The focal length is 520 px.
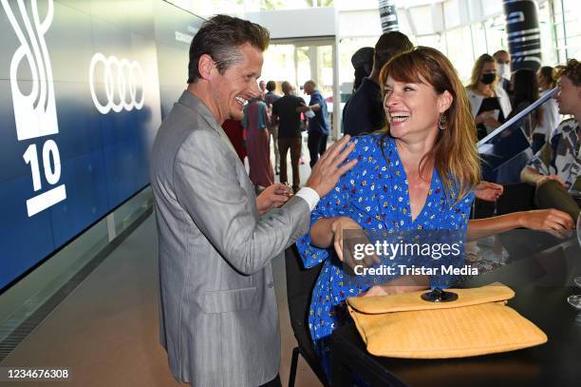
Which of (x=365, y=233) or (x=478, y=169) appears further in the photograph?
(x=478, y=169)

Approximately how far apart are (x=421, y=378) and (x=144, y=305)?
11.2ft

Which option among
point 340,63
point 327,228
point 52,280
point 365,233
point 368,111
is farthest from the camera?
point 340,63

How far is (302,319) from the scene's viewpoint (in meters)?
1.88

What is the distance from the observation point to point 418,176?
1.72 m

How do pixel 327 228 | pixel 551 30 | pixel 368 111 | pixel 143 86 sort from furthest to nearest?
pixel 551 30, pixel 143 86, pixel 368 111, pixel 327 228

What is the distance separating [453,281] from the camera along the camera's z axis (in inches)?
48.6

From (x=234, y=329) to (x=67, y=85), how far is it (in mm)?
3469

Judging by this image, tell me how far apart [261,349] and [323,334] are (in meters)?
0.23

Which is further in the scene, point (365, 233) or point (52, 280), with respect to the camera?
point (52, 280)

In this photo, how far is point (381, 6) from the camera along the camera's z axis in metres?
13.7

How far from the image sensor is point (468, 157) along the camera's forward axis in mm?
1765

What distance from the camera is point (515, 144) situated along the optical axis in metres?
3.40

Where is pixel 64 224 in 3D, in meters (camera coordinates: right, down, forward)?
(-1.75, 0.24, 4.06)

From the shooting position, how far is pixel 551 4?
11.6 meters

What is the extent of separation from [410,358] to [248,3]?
15140 mm

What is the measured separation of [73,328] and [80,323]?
79 mm

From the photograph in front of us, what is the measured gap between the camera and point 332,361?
1073 mm

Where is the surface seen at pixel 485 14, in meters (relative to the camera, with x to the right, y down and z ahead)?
(5.99, -5.48, 16.11)

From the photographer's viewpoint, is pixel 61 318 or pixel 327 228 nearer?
pixel 327 228

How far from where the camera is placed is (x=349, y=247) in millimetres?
1241

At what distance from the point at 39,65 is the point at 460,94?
10.1 ft

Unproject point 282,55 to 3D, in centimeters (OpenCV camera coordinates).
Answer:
(-22, -377, 1439)
